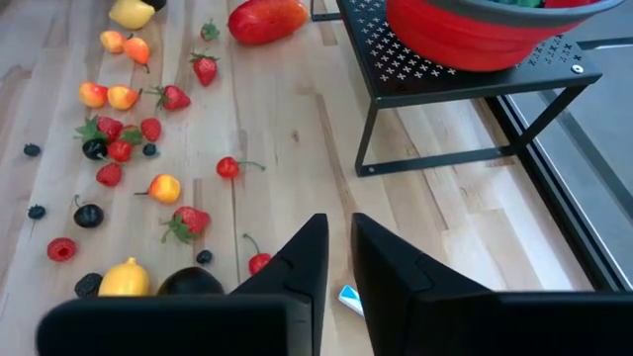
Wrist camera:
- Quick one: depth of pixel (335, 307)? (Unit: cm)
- About 30.9 centimetres.
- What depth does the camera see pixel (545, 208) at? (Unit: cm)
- About 37.2 centimetres.
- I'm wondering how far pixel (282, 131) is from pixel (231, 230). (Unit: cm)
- About 14.3 centimetres.
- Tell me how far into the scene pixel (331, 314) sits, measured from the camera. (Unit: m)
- About 0.306 metres.
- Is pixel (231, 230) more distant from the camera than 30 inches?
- No.
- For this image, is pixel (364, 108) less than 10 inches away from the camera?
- No.
